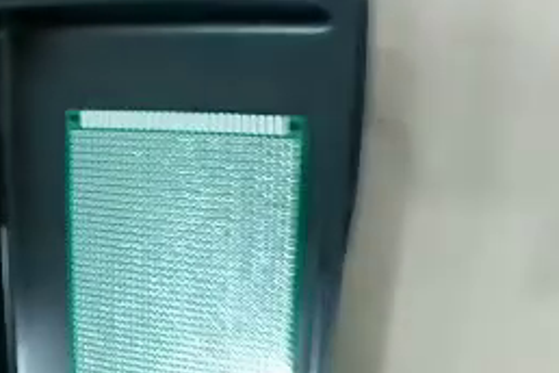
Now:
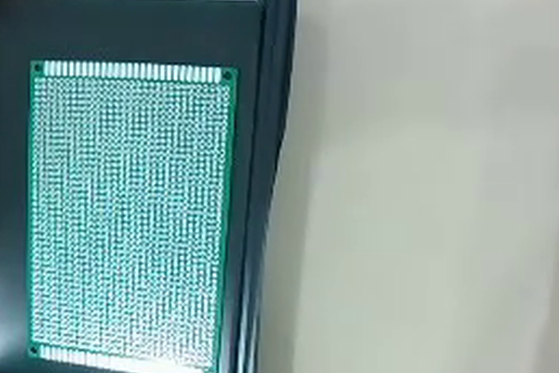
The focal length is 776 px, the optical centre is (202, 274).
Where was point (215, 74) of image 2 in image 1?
[282, 125]
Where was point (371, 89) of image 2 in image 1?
[468, 138]
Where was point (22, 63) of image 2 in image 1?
[58, 113]
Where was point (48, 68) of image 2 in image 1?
[85, 118]
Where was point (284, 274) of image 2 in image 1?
[365, 361]
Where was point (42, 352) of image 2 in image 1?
out of view
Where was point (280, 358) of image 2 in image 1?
out of view
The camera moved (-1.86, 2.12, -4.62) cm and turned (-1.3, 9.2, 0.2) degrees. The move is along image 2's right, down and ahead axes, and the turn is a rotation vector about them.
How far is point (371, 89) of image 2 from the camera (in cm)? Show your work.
Same point in image 1: (468, 138)
Lens distortion: too large to triangulate
Depth by eye ≈ 26.1 cm
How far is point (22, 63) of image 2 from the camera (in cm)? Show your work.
Same point in image 1: (58, 113)
Lens distortion: too large to triangulate
Depth by eye ≈ 28.6 cm
